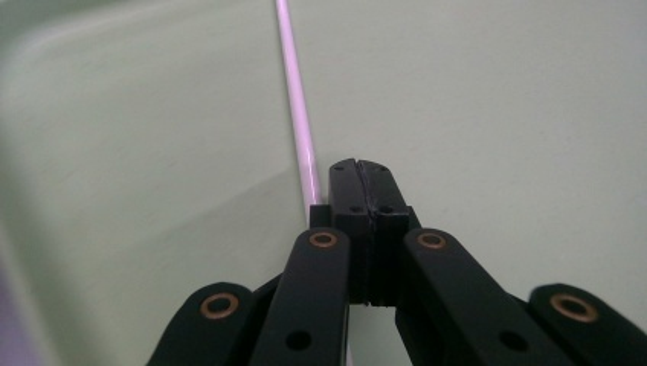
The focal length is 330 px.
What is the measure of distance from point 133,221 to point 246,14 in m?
0.089

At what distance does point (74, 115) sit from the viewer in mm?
105

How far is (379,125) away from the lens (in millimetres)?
125

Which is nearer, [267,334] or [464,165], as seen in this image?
[267,334]

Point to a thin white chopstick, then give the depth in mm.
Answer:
(301, 130), 118 mm

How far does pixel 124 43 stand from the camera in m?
0.117

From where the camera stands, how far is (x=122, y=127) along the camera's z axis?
10.7 cm

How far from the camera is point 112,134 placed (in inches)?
4.15

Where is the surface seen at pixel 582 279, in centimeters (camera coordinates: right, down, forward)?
(9.5, 3.6, 11.9)

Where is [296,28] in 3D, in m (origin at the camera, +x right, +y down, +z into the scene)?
(-0.010, -0.062, 0.133)

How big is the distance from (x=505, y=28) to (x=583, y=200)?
0.284 ft

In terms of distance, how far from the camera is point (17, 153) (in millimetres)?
98

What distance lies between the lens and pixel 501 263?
116 mm

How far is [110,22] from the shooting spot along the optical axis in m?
0.118

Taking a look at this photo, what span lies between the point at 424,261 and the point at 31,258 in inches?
4.07

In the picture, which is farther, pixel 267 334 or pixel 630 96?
pixel 630 96

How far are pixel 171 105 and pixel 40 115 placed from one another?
0.039 meters
